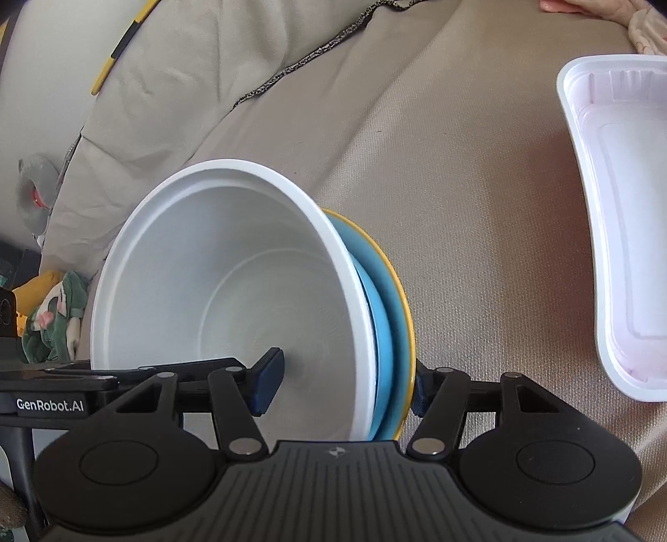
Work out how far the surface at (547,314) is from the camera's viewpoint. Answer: around 12.5 centimeters
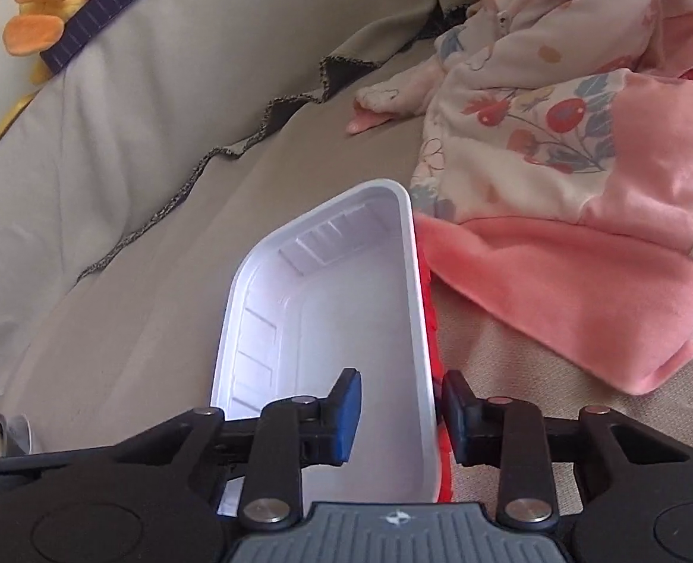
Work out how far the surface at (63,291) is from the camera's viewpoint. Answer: around 58.2 centimeters
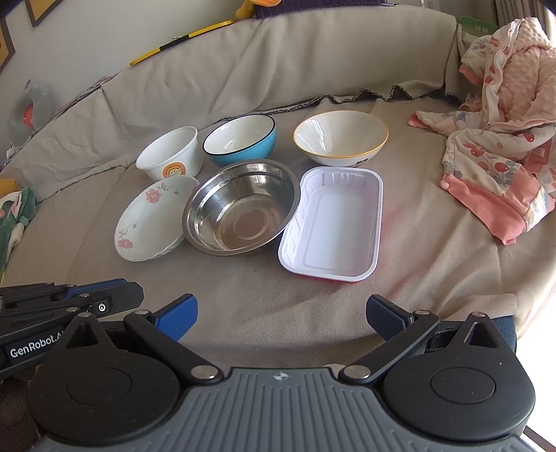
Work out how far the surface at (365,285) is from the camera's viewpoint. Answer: around 30.0 centimeters
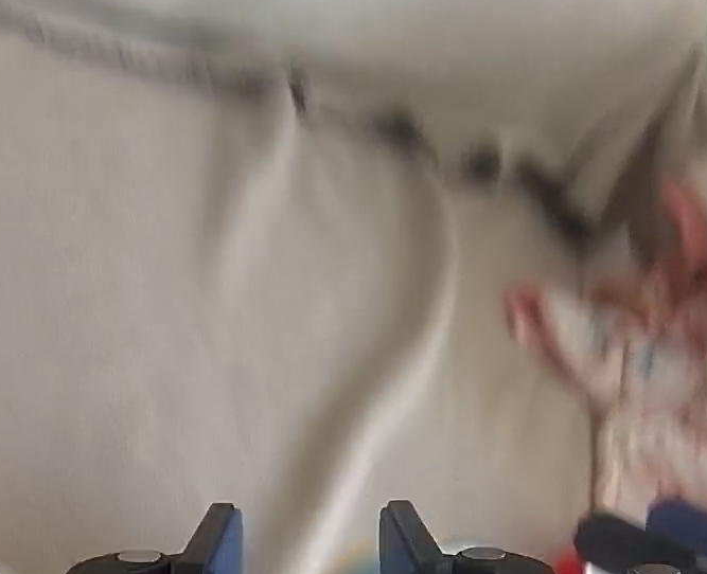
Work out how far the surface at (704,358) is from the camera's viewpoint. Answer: around 59.8 centimeters
